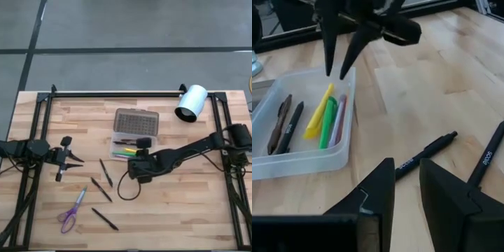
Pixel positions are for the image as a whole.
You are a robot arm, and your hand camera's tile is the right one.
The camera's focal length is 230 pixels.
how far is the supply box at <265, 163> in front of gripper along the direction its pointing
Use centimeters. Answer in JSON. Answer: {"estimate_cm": 12.1}
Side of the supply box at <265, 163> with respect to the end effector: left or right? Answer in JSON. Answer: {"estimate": "left"}
